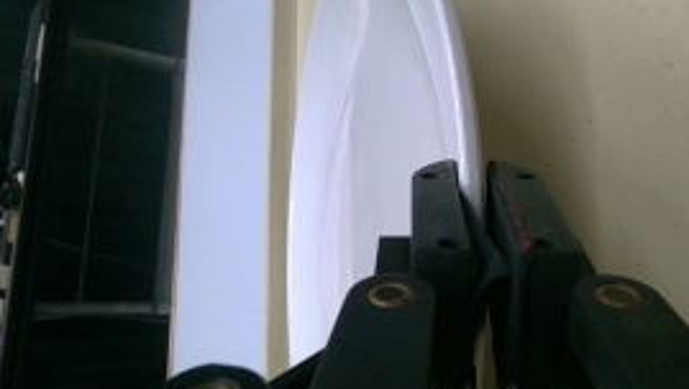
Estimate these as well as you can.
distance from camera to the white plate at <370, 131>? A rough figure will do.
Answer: The camera is 21cm from the white plate at <370, 131>.
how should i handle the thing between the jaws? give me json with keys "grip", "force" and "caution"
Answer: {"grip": "pinch it by the rim", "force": "gentle but firm", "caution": "move slowly so it doesn't slip or knock into anything"}
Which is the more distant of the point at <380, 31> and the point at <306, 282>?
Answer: The point at <306, 282> is more distant.
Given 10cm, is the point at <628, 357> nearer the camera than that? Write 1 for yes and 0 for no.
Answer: 1
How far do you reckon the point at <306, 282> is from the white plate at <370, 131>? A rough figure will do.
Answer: Around 8cm.
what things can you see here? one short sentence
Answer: there's a white plate at the gripper's jaws, a pale bluish strip beside it, a dark area on the left and a beige surface on the right.
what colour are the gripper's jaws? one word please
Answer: black
